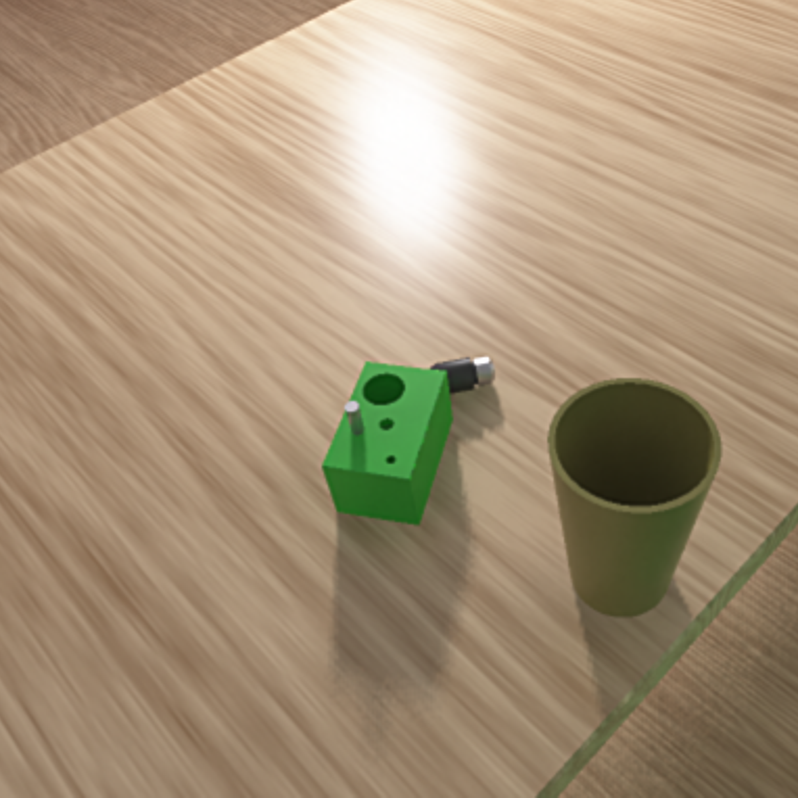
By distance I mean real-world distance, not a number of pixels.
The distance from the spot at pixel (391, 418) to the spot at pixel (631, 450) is 138 millimetres.
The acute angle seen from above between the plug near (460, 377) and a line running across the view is 7 deg.
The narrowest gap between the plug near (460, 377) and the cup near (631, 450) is 122 millimetres.
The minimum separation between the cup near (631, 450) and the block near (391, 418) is 84 millimetres.
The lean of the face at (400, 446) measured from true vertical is 89 deg.
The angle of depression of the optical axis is 48 deg.
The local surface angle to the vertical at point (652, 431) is 6 deg.
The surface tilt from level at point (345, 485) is 90 deg.
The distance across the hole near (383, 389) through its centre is 25 millimetres.
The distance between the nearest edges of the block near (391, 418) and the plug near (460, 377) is 13 millimetres.
